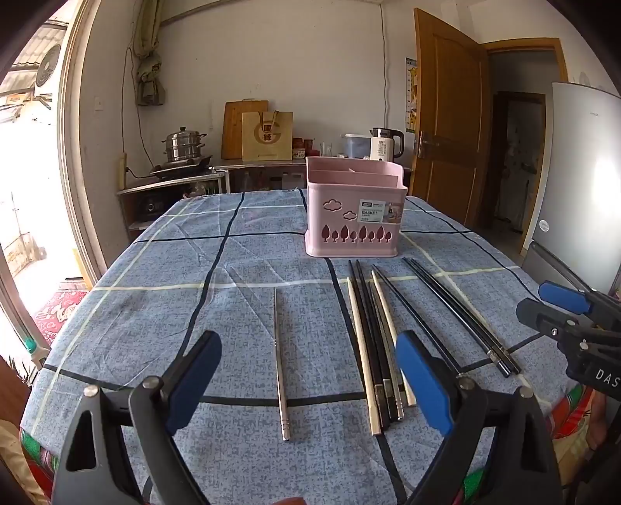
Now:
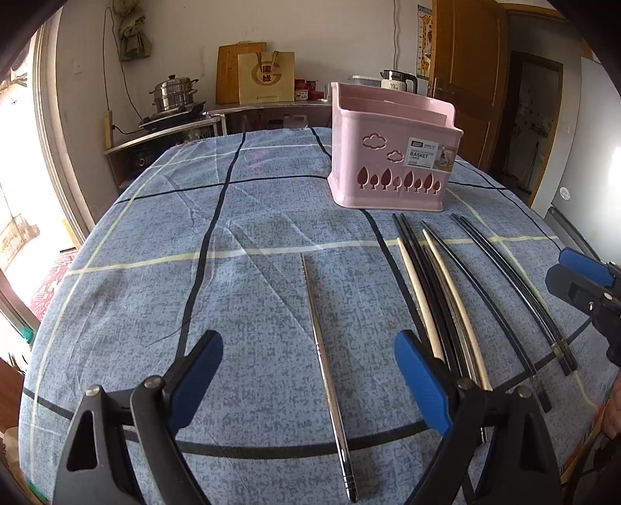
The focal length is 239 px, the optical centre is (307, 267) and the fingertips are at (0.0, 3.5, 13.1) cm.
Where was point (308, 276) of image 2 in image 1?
[276, 301]
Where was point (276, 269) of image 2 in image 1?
[255, 296]
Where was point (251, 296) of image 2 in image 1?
[236, 312]
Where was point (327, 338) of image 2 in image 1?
[283, 338]
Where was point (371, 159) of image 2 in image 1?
[331, 219]
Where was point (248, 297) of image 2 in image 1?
[234, 312]
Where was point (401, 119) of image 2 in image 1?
[353, 186]
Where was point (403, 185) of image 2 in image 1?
[358, 237]
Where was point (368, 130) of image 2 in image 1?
[327, 197]
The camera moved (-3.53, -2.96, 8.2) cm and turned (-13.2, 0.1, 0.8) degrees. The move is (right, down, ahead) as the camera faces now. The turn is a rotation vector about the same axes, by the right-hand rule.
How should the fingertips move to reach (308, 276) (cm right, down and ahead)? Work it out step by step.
Same point in image 1: (276, 301)
Lens distortion: small
With the camera's turn undone = (276, 301) rotated by (13.2, -0.1, -0.8) degrees = (276, 246)
Shift in x = 276 - 308 = -32 px
Pixels from centre = 276 - 307 = -31 px
Depth = (focal length × move right - pixels from centre × move ahead) / shift = (239 × (-3.53) - (-31) × 8.2) / (-32) = (-843.67 - (-254.2)) / (-32) = -589.47 / (-32) = 18.4 cm
Right of the camera = (x - centre x) × depth / focal length = (308 - 307) × 18.4 / 239 = 0.1 cm
Down from the camera = (y - centre y) × depth / focal length = (276 - 267) × 18.4 / 239 = 0.7 cm
Offset = (right, down, depth) - fingertips = (0.1, 0.7, 18.4) - (0.0, 3.5, 13.1) = (0.1, -2.8, 5.3) cm
Between the fingers? no
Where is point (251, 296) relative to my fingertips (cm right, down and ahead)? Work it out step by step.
Same point in image 1: (236, 312)
Lens distortion: small
With the camera's turn undone = (236, 312) rotated by (13.2, -0.1, -0.8) degrees = (237, 257)
Shift in y = 257 - 296 = -39 px
Pixels from centre = 257 - 267 = -10 px
Depth = (focal length × move down - pixels from centre × move ahead) / shift = (239 × (-2.96) - (-10) × 8.2) / (-39) = (-707.44 - (-82)) / (-39) = -625.44 / (-39) = 16.0 cm
Right of the camera = (x - centre x) × depth / focal length = (251 - 307) × 16.0 / 239 = -3.7 cm
Down from the camera = (y - centre y) × depth / focal length = (296 - 267) × 16.0 / 239 = 1.9 cm
Offset = (right, down, depth) - fingertips = (-3.7, 1.9, 16.0) - (0.0, 3.5, 13.1) = (-3.7, -1.6, 2.9) cm
Between the fingers? no
